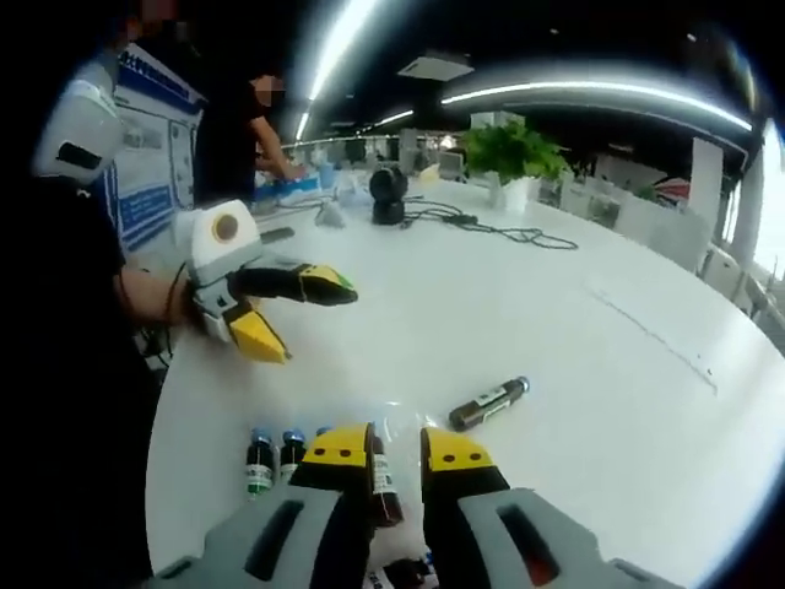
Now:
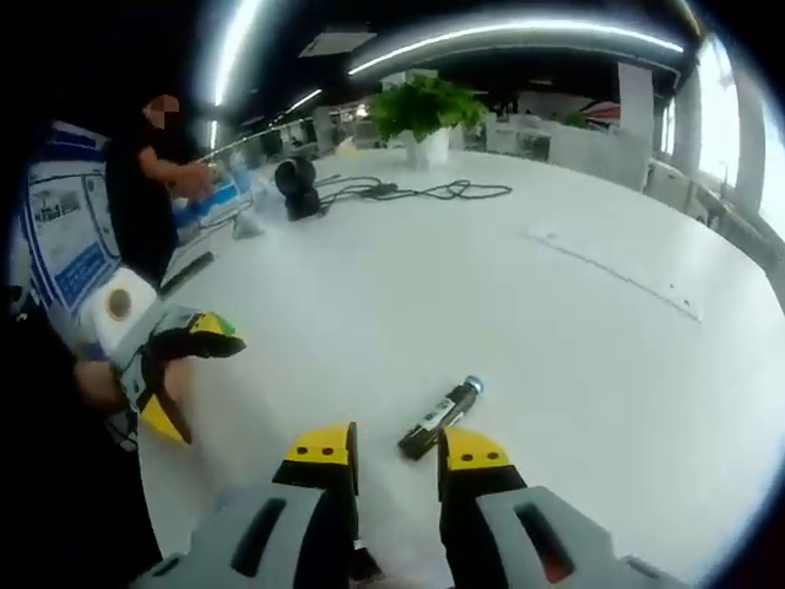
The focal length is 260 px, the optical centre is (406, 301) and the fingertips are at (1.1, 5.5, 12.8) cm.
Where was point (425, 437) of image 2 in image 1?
[473, 411]
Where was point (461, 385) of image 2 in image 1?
[513, 381]
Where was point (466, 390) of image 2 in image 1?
[516, 385]
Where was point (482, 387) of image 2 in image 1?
[529, 387]
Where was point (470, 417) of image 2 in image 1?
[512, 408]
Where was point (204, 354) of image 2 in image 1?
[300, 298]
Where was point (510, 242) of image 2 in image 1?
[569, 289]
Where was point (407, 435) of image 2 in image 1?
[461, 406]
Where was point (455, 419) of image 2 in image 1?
[502, 405]
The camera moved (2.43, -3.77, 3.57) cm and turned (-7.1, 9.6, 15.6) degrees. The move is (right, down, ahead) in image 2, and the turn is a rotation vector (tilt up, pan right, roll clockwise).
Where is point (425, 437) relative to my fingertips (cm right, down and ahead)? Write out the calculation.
In image 1: (473, 411)
Lens distortion: small
With the camera's turn undone = (473, 411) rotated by (7.1, -9.6, -15.6) degrees = (448, 357)
Parallax in y = 357 - 437 = -80 px
Pixels from centre = 357 - 301 = 56 px
Depth = (focal length × move down - pixels from centre × move ahead) / parallax = (260 × (-3.77) - 56 × 3.57) / (-80) = (-980.2 - 199.92) / (-80) = -1180.12 / (-80) = 14.8 cm
Right of the camera ≈ 1.1 cm
Down from the camera ≈ 8.5 cm
From the fingertips = (right, down, depth) - fingertips = (1.1, 8.5, 14.8) - (1.1, 5.5, 12.8) = (0.0, 3.0, 2.0) cm
Would the fingertips close on that exact spot? no
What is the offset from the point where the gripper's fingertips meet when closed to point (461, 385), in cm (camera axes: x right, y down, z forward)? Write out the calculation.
In image 1: (513, 381)
Lens distortion: small
With the camera's turn undone = (513, 381) rotated by (7.1, -9.6, -15.6) degrees = (475, 320)
Parallax in y = 320 - 385 = -65 px
Pixels from centre = 320 - 301 = 19 px
Depth = (focal length × move down - pixels from centre × move ahead) / parallax = (260 × (-3.77) - 19 × 3.57) / (-65) = (-980.2 - 67.83) / (-65) = -1048.03 / (-65) = 16.1 cm
Right of the camera ≈ 3.6 cm
Down from the camera ≈ 5.5 cm
From the fingertips = (right, down, depth) - fingertips = (3.6, 5.5, 16.1) - (1.1, 5.5, 12.8) = (2.5, 0.0, 3.3) cm
Would the fingertips close on that exact spot? no
